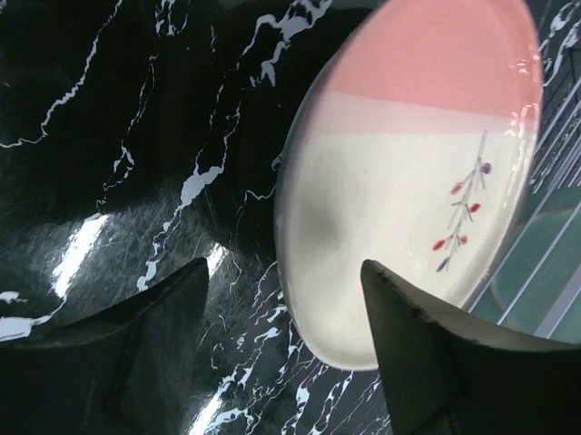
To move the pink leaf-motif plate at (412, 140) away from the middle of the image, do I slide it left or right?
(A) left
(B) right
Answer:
(B)
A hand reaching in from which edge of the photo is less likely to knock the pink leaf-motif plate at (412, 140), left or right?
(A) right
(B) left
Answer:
(B)
